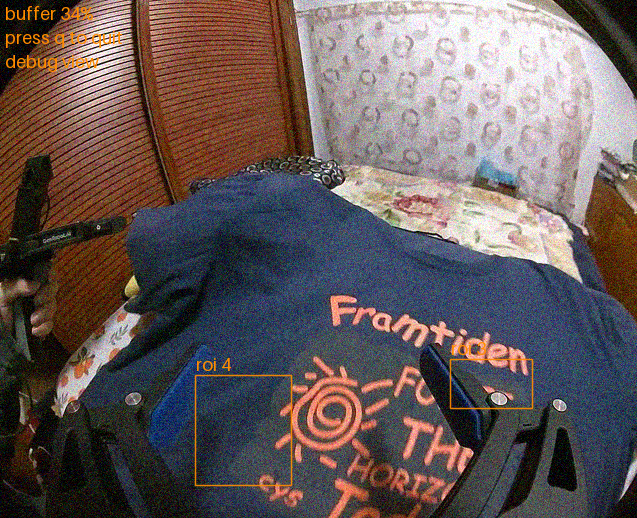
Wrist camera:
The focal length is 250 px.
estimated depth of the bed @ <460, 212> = 83.5 cm.
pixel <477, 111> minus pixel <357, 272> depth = 93.7 cm.
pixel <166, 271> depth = 24.2 cm.
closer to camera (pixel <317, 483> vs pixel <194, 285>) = Pixel <317, 483>.
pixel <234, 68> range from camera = 75.5 cm.
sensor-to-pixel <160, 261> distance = 24.4 cm.
